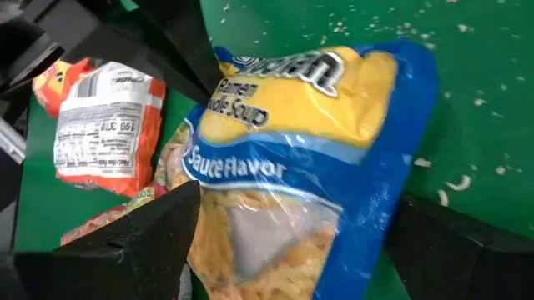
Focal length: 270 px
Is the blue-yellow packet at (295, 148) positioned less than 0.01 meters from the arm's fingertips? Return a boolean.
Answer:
False
